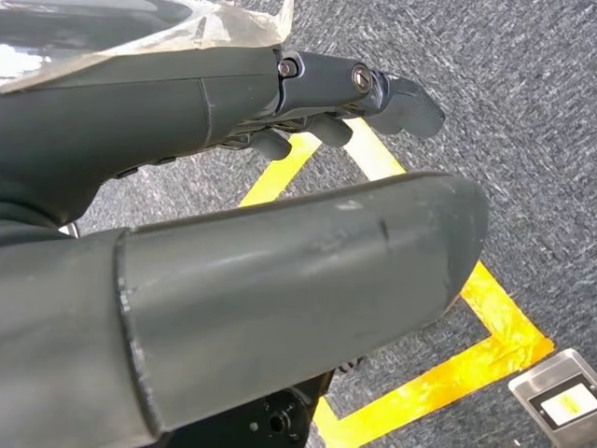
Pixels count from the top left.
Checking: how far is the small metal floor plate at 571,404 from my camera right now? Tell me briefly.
The small metal floor plate at 571,404 sits 54.0 centimeters from the camera.
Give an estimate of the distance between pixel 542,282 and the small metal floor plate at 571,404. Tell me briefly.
distance from pixel 542,282 to the small metal floor plate at 571,404 is roughly 17.8 centimeters
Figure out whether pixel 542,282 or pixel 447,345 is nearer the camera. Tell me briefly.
Comparing pixel 447,345 and pixel 542,282, the smaller distance from the camera belongs to pixel 542,282.
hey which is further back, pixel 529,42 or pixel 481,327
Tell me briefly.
Between pixel 529,42 and pixel 481,327, the greater distance from the camera belongs to pixel 481,327.
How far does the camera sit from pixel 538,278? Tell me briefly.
The z-distance from the camera to pixel 538,278 is 55.8 centimeters.
